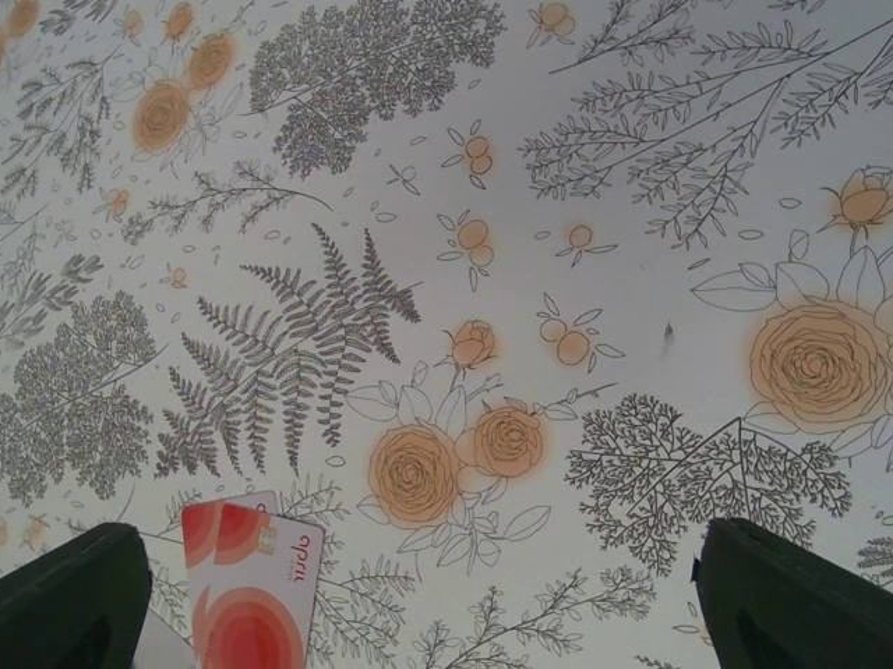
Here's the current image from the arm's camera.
What would it take, sideways and vertically, for the arm to point at the card located at (251, 584)? Answer in mm. Positive means right and up. Answer: -77, -136
From this vantage point, how far off is the card located at (251, 584)? Answer in mm. Answer: 260
